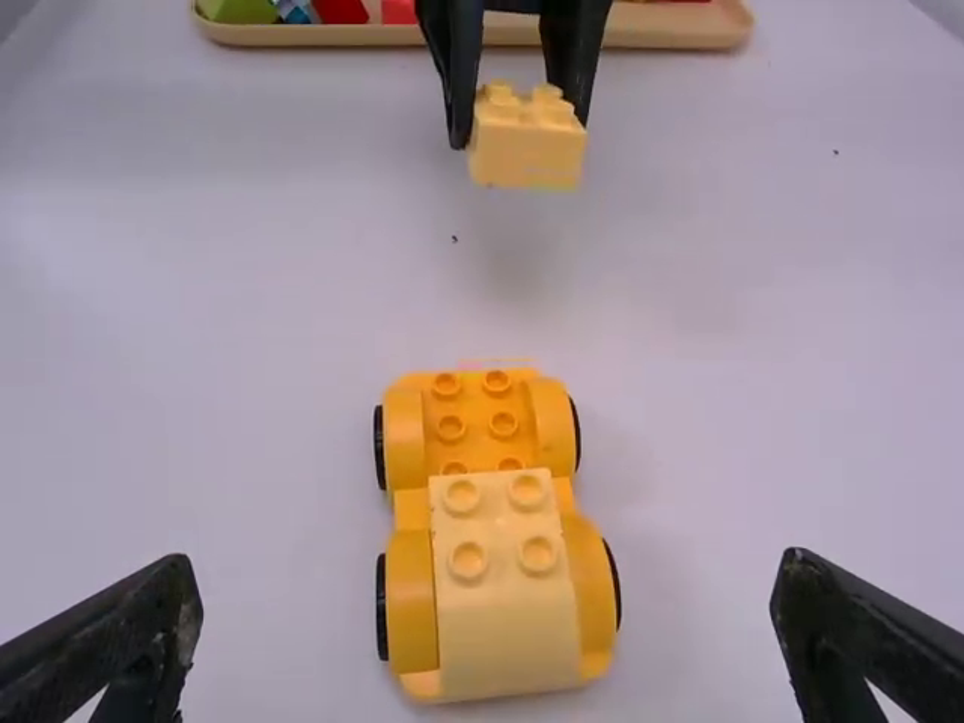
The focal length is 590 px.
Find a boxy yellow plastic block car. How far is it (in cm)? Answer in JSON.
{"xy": [497, 580], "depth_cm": 13.4}
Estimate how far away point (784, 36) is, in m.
0.42
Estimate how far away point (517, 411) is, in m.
0.18
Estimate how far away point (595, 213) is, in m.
0.28
